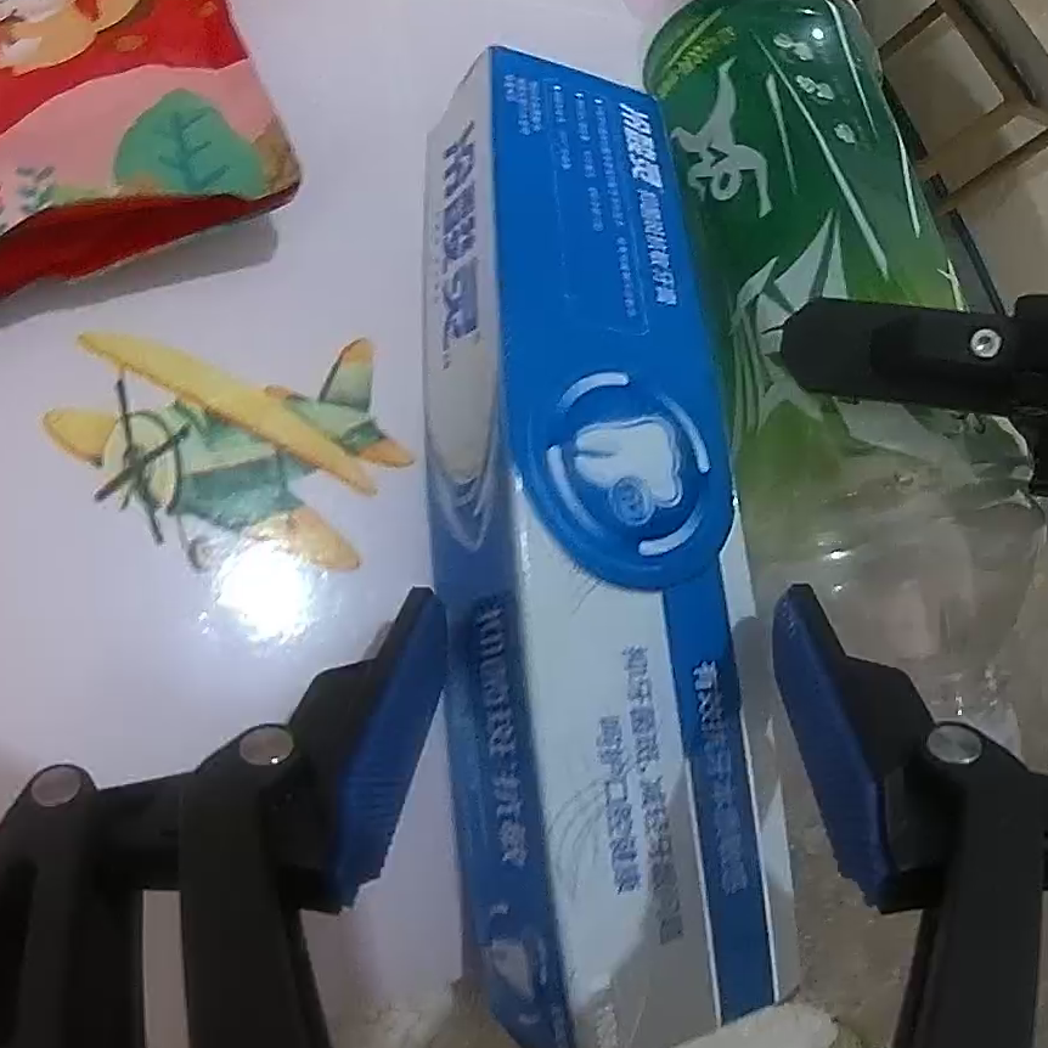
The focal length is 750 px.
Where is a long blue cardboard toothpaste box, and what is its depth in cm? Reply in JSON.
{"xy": [619, 812], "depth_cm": 10.4}
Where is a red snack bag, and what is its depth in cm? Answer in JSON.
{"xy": [4, 114], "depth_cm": 11.3}
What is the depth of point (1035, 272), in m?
1.361
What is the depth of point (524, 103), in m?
0.148
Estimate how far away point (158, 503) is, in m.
0.114
